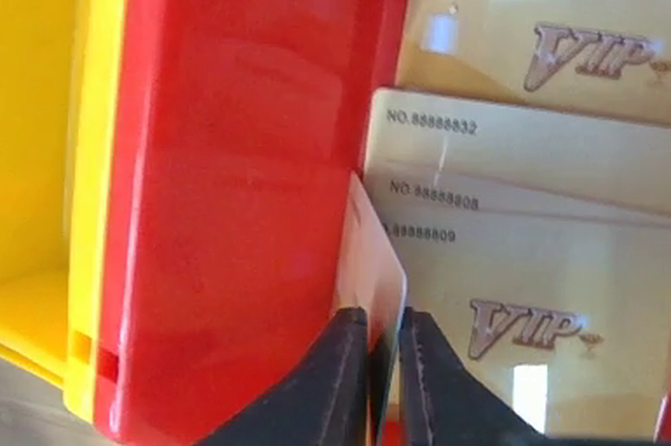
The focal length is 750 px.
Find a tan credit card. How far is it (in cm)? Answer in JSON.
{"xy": [549, 291], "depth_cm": 18.1}
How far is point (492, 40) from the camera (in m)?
0.18
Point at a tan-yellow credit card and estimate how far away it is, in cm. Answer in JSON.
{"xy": [626, 164], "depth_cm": 16.9}
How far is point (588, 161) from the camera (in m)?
0.17
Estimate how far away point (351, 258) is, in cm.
19.3
